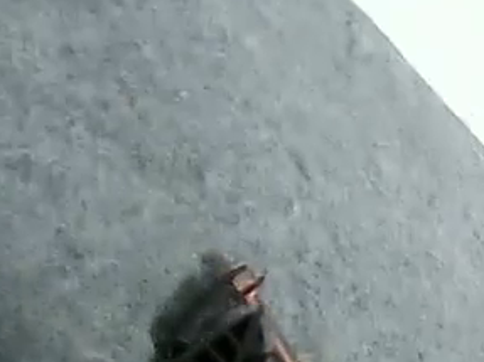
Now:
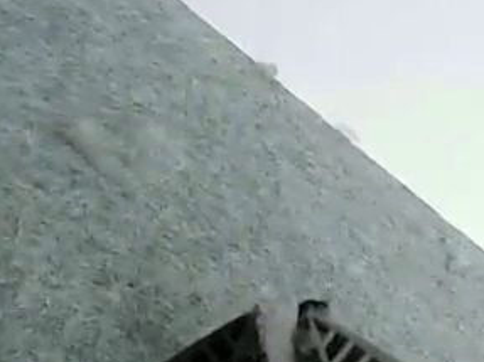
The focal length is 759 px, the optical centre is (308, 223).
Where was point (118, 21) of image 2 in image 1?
out of view
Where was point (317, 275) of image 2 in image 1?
[209, 43]
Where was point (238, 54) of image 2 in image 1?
out of view
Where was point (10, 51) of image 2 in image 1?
out of view
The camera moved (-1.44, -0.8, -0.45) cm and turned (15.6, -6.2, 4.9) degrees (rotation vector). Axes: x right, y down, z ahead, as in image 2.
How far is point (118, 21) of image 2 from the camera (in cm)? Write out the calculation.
In image 1: out of view, so can't triangulate
Depth ≈ 39.7 cm
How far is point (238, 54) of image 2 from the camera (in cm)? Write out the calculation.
In image 1: out of view, so can't triangulate
Depth ≈ 46.0 cm
